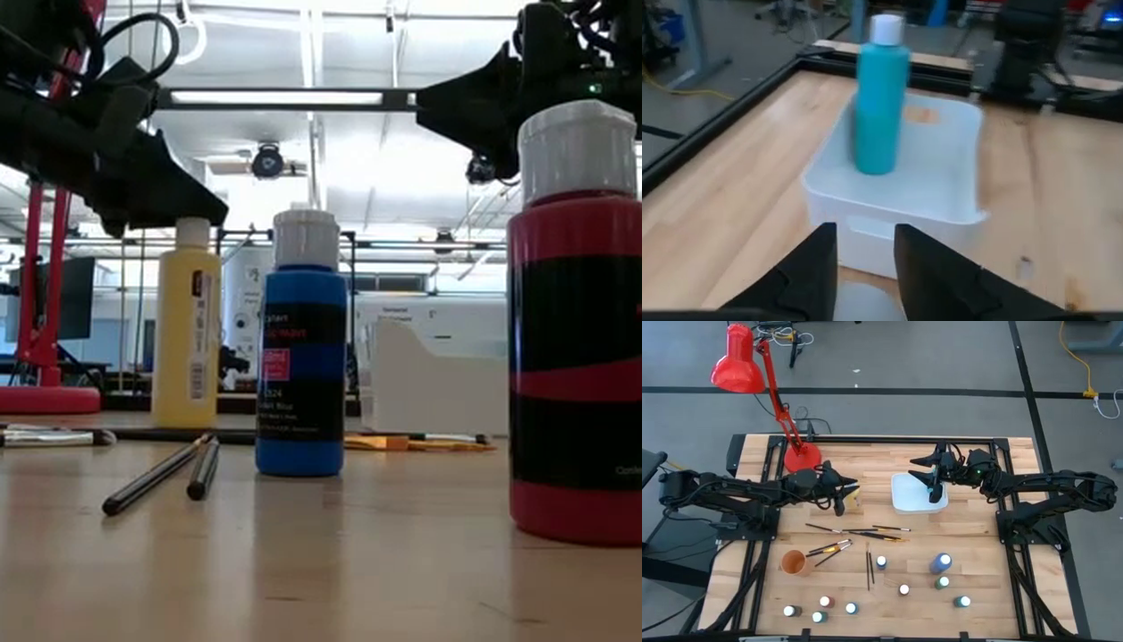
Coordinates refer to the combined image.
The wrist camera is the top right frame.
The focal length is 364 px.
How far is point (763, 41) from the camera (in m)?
3.42
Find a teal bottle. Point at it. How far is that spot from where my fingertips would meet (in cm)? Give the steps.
Where the fingertips would meet: at (868, 242), depth ≈ 11.0 cm
Teal bottle: at (879, 96), depth ≈ 35.1 cm
Ahead = object depth − fingertip depth = 35.1 − 11.0 = 24.1 cm
Right of the fingertips ≈ 3.3 cm
Down from the fingertips ≈ -10.0 cm
Total distance = √(ahead² + right² + down²) = √(24.1² + 3.3² + (-10.0)²) = 26.3 cm
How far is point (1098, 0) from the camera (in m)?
3.39
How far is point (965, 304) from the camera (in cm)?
6.1
